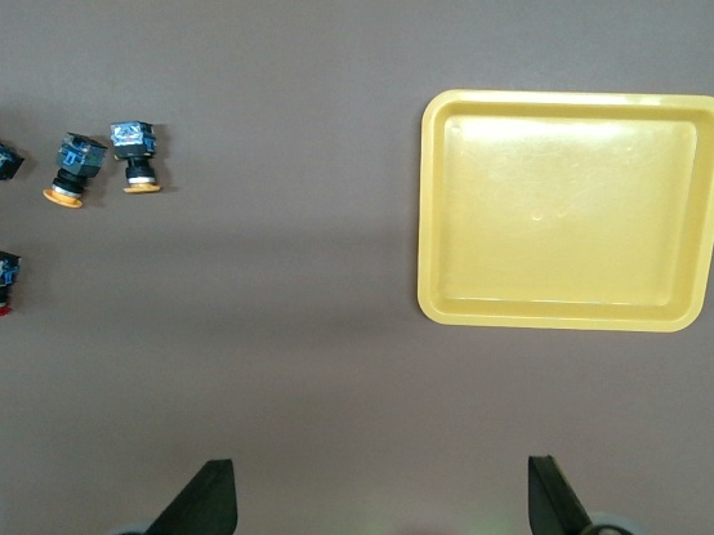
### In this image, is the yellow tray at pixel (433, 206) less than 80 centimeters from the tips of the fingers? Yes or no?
yes

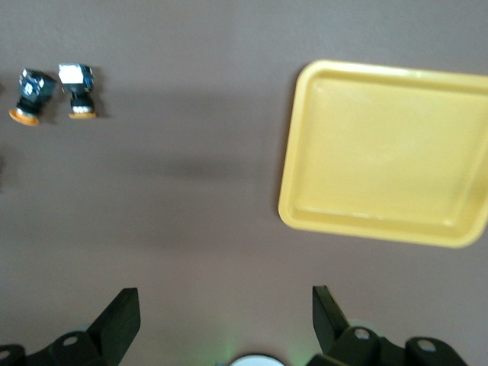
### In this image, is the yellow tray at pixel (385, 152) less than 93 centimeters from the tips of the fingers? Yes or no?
yes

